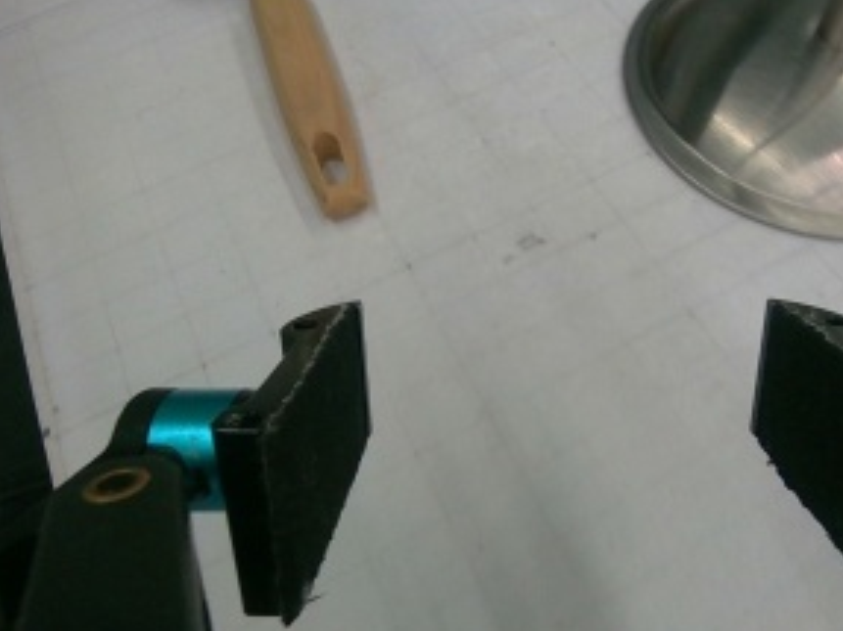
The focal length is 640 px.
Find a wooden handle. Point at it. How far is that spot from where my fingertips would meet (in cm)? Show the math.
Where the fingertips would meet: at (546, 356), depth ~ 11.2 cm
Wooden handle: at (304, 74), depth ~ 23.1 cm
Forward = object depth - fingertip depth = 23.1 - 11.2 = 11.9 cm
Right of the fingertips ~ -7.8 cm
Down from the fingertips ~ -9.5 cm
Total distance = sqrt(forward**2 + right**2 + down**2) = sqrt(11.9**2 + (-7.8)**2 + (-9.5)**2) = 17.1 cm
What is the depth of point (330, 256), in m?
0.217
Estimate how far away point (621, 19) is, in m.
0.260
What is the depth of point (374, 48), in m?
0.260
